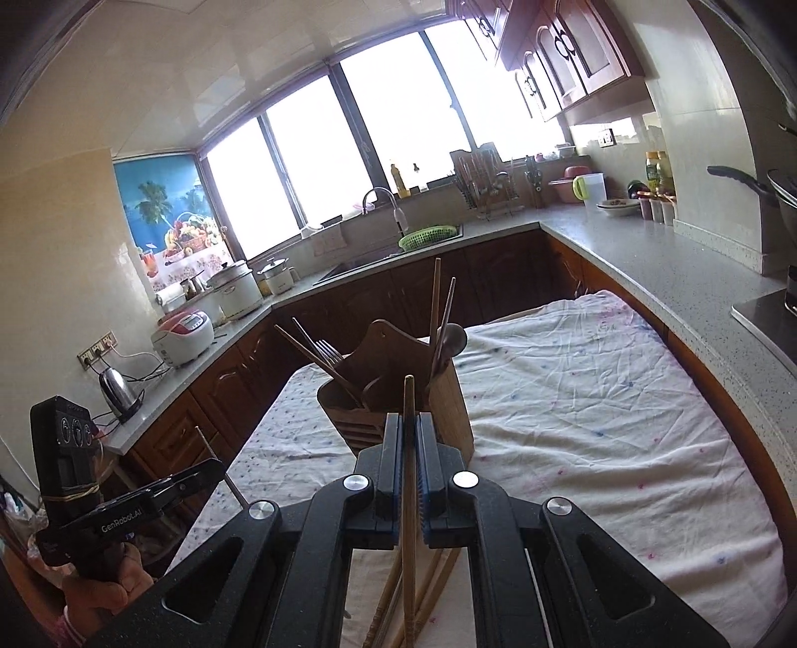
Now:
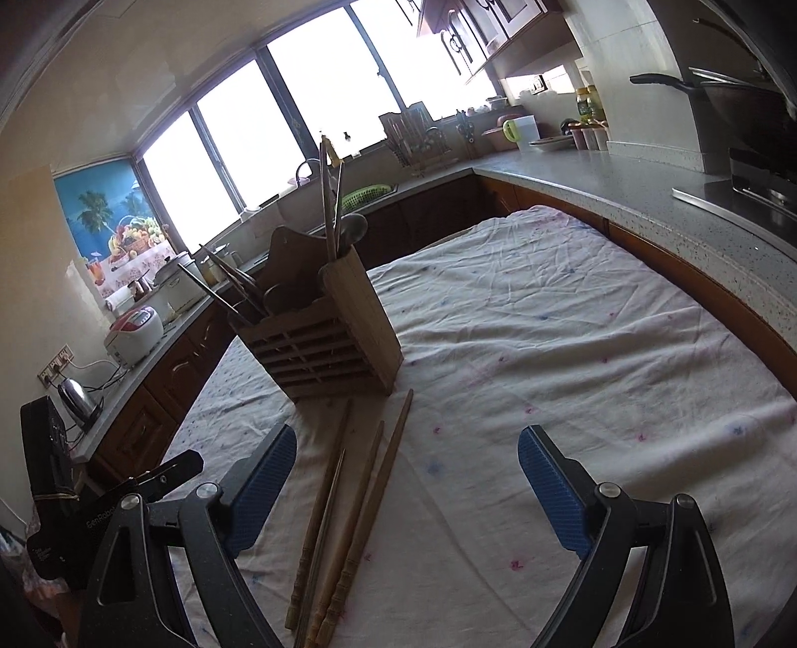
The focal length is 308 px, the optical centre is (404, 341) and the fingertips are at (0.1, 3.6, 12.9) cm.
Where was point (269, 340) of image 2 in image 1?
[358, 426]
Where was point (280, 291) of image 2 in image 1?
[377, 387]
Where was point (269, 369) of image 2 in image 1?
[349, 442]
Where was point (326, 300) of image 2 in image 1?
[427, 414]
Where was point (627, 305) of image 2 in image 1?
[670, 432]
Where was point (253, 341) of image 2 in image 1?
[341, 421]
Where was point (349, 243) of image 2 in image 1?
[448, 355]
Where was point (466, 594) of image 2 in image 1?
out of view
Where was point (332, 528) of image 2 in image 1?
[403, 594]
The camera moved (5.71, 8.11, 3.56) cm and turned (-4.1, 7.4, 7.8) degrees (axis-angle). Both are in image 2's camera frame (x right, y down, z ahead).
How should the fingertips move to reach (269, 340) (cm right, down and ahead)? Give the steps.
Match in image 1: (358, 426)
Lens distortion: small
With the camera's turn undone = (358, 426) rotated by (4.1, -7.4, -7.8) degrees = (328, 413)
Disparity in y = 413 - 340 = 73 px
Pixels from centre = 413 - 341 = 72 px
Depth = (focal length · move down - pixels from centre · move ahead) / disparity = (308 · 8.11 - 72 · 3.56) / 73 = (2497.88 - 256.32) / 73 = 2241.56 / 73 = 30.7 cm
Right of the camera ≈ -14.5 cm
Down from the camera ≈ -0.1 cm
From the fingertips = (right, down, depth) - fingertips = (-14.5, -0.1, 30.7) - (0.1, 3.6, 12.9) = (-14.6, -3.7, 17.8) cm
Between the fingers? no
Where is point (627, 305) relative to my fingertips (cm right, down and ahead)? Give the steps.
Match in image 1: (670, 432)
Lens distortion: too large to triangulate
Estimated depth ≈ 24.9 cm
Right of the camera ≈ 22.6 cm
Down from the camera ≈ -3.6 cm
From the fingertips = (right, down, depth) - fingertips = (22.6, -3.6, 24.9) - (0.1, 3.6, 12.9) = (22.5, -7.2, 12.0) cm
Between the fingers? no
